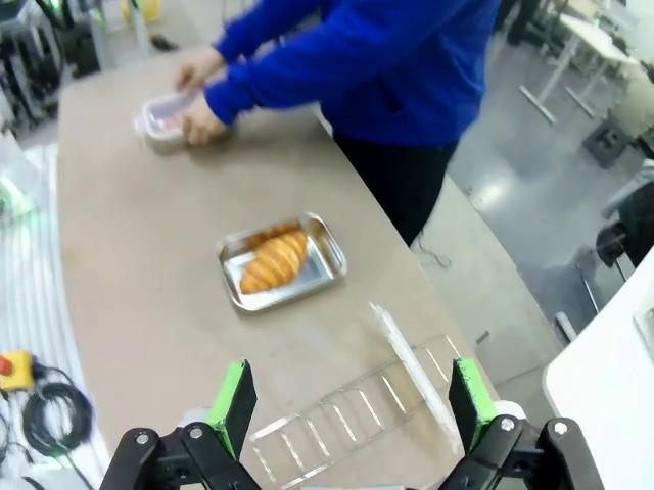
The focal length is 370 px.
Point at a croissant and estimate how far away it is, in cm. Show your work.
Position in the image: (273, 261)
Edge pixels: (242, 276), (305, 250)
Span in the image = √((305 − 242)² + (276 − 250)²) = 68 px
Real span ≈ 11.1 cm
Distance = focal length × real span / span in the image = 370 × 11.1 / 68 = 60.4 cm
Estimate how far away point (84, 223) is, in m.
0.594
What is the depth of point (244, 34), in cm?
68.7
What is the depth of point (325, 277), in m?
0.620
